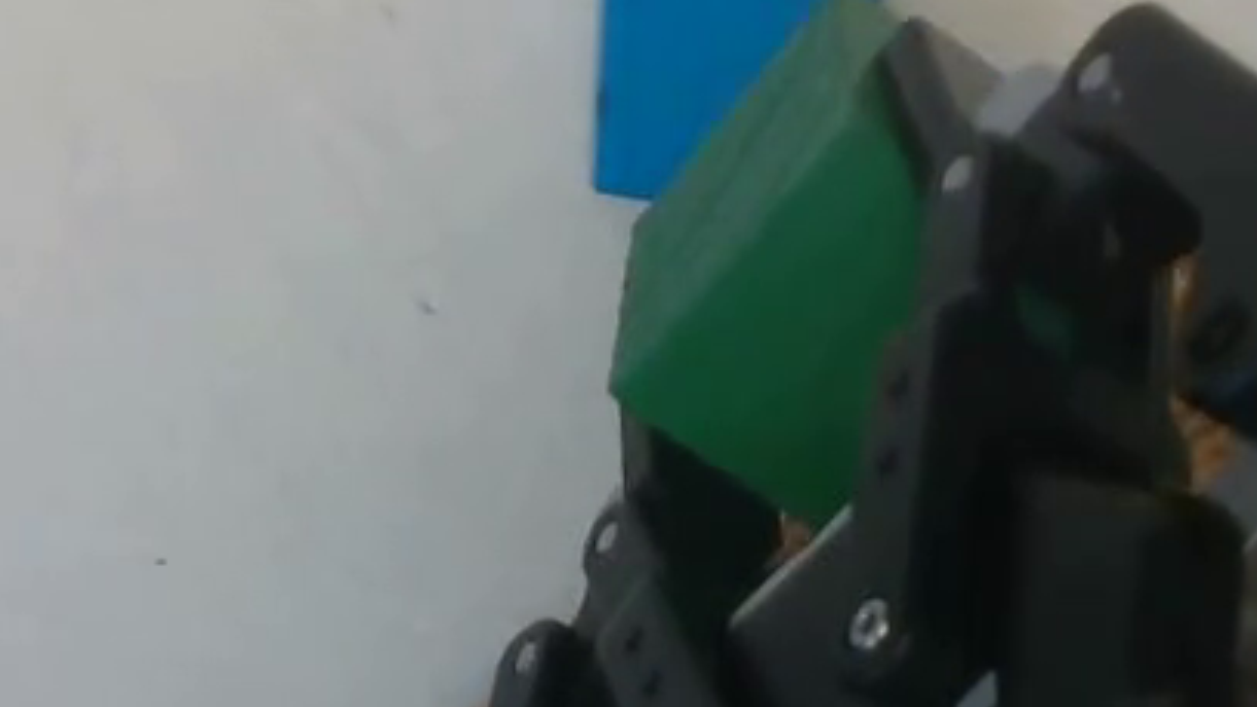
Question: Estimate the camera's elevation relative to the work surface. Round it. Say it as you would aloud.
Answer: thirty-nine centimetres

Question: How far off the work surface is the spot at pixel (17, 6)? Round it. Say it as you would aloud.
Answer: zero centimetres

